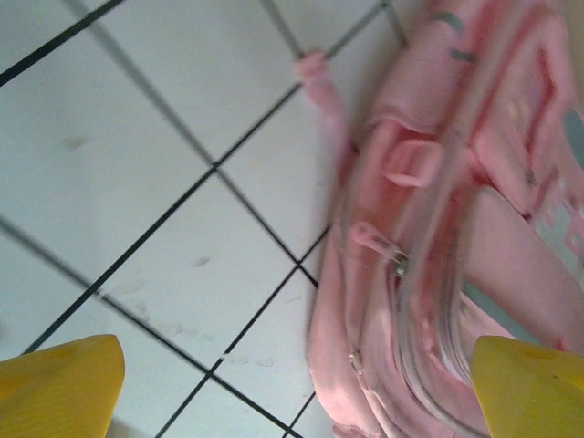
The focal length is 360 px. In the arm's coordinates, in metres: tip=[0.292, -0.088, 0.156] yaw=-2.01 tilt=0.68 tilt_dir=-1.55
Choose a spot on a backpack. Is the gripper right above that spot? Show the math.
Backpack: pixel (461, 196)
Going straight down, the gripper lands at: (145, 243)
Gap right in the image ≈ 0.213 m
Gap up in the image ≈ 0.020 m
Image right, in the arm's axes = (cos(yaw), sin(yaw)) = (cos(-2.01), sin(-2.01)) = (-0.425, -0.905)
Image up, in the arm's axes = (-sin(yaw), cos(yaw)) = (0.905, -0.425)
Move = gap right × image right + gap up × image up = 0.213 × (-0.425, -0.905) + 0.020 × (0.905, -0.425) = (-0.072, -0.201) m
Goal = tip + move = (0.292, -0.088) + (-0.072, -0.201) = (0.220, -0.289) m
Length of the move = √((-0.072)² + (-0.201)²) = 0.214 m
Lined up (within 0.02 m)? 0.214 ≥ 0.02, so no
